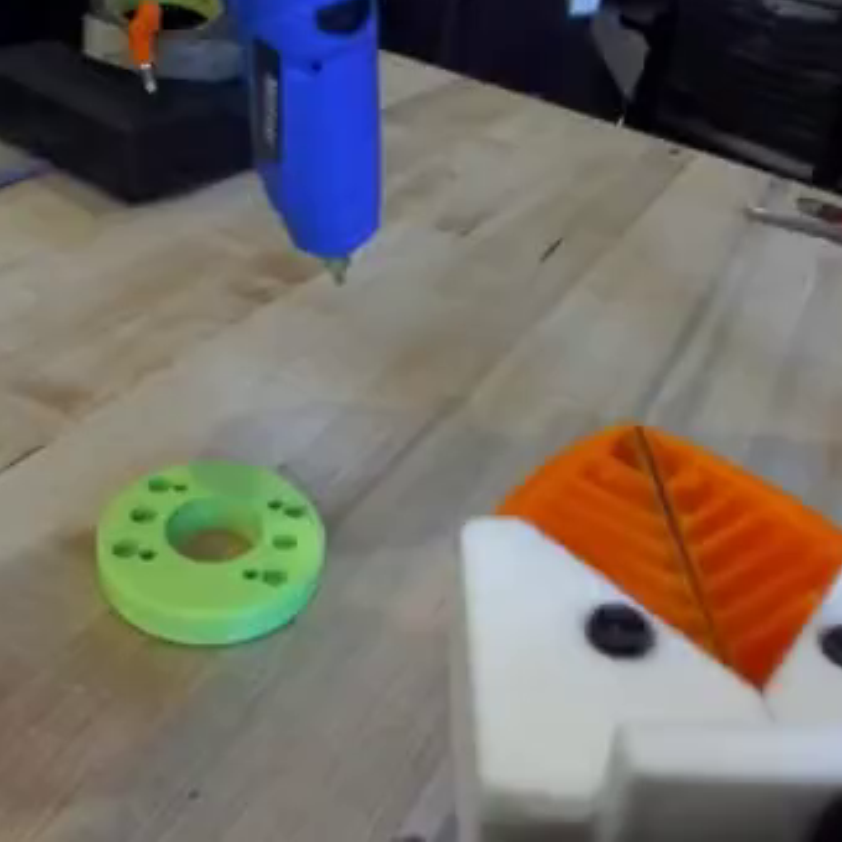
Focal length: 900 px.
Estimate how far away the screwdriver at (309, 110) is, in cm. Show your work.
Real span: about 4.4 cm
Endpoints: (251, 120), (380, 98)
Apparent span = sqrt((380 - 251)^2 + (120 - 98)^2) = 131 px
Depth = focal length * real span / apparent span = 900 * 4.4 / 131 = 30.2 cm
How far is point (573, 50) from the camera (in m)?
1.928
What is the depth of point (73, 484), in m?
0.398
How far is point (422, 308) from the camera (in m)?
0.575
